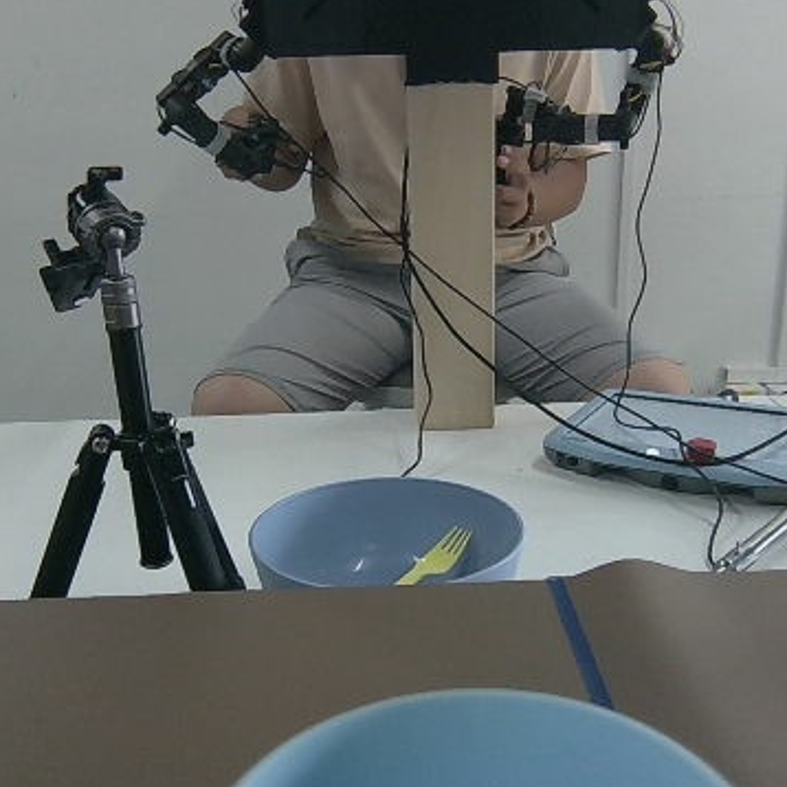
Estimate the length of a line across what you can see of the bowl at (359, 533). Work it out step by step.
True size: about 19.5 cm
Edges: (249, 534), (521, 528)
Size in the image = sqrt((521 - 249)^2 + (534 - 528)^2) = 272 px
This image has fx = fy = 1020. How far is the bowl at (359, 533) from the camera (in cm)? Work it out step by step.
Distance = focal length * true size / size in the image = 1020 * 19.5 / 272 = 73.1 cm
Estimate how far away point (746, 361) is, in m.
2.59
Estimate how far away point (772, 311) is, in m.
2.55
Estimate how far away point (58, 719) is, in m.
0.51
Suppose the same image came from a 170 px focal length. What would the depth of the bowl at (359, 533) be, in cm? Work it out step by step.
Distance = focal length * true size / size in the image = 170 * 19.5 / 272 = 12.2 cm
